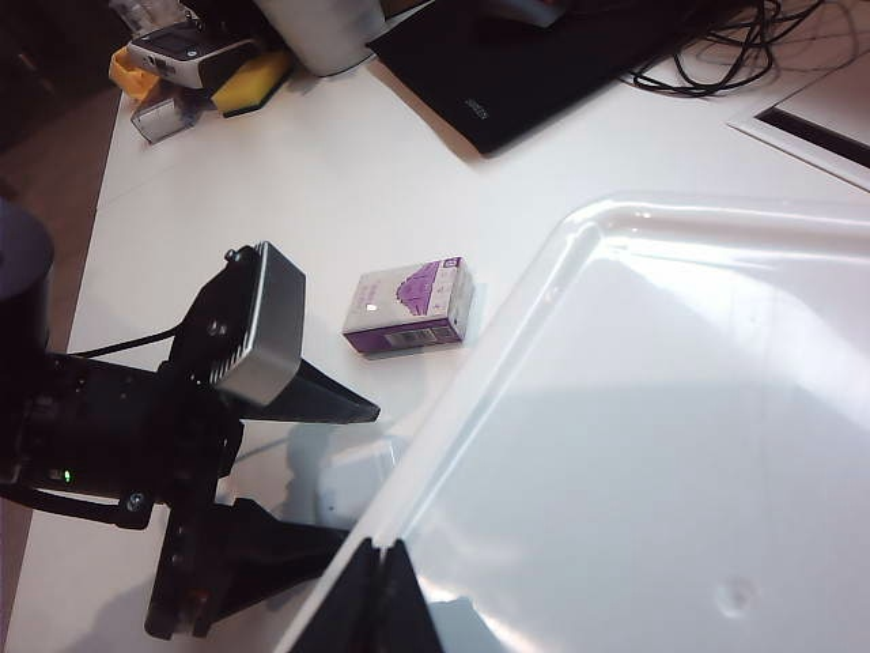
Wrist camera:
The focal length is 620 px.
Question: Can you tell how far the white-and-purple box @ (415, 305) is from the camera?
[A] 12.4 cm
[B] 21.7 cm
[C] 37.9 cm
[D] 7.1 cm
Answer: C

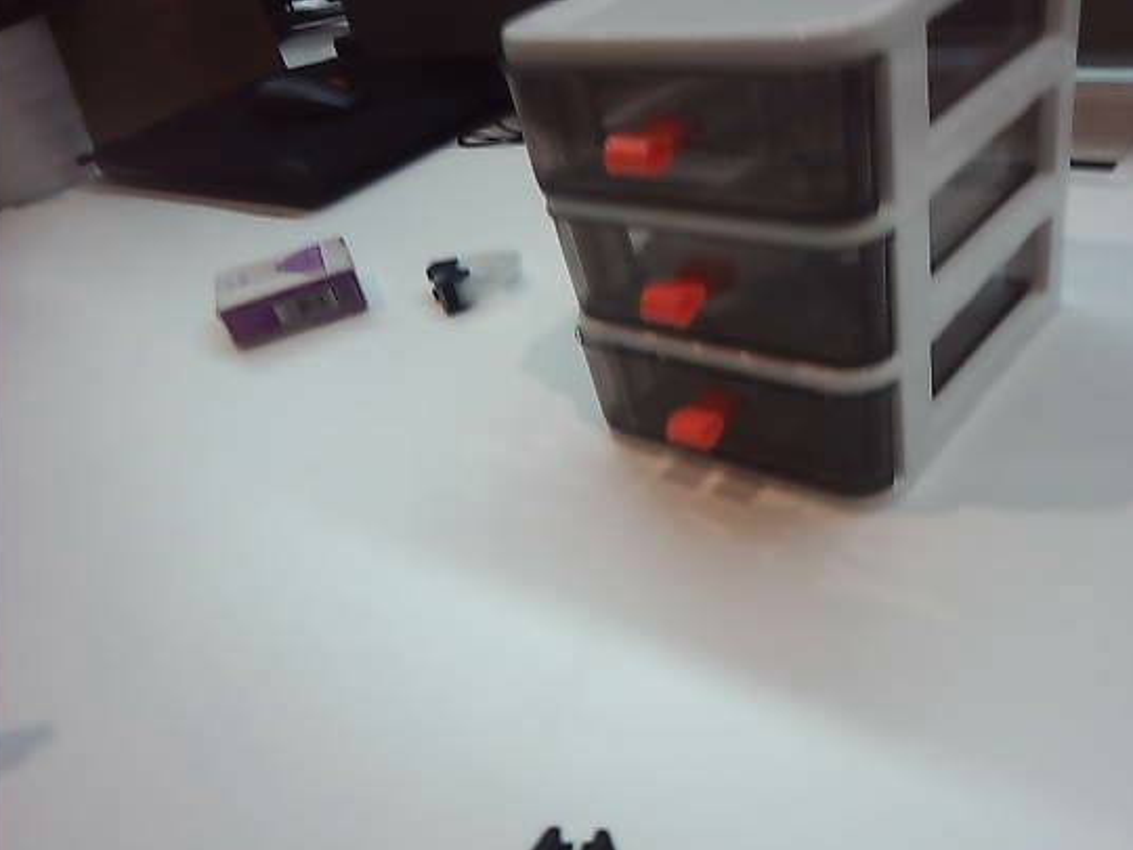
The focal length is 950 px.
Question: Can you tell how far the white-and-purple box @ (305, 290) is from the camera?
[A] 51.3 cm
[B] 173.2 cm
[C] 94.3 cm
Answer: A

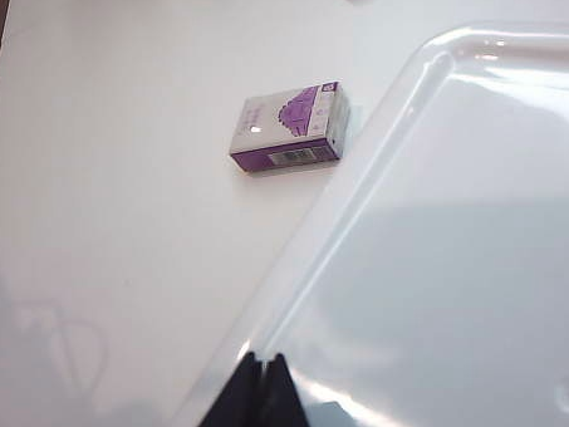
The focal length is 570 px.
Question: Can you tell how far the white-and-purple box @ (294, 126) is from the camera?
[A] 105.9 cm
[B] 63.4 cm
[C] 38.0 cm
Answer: C

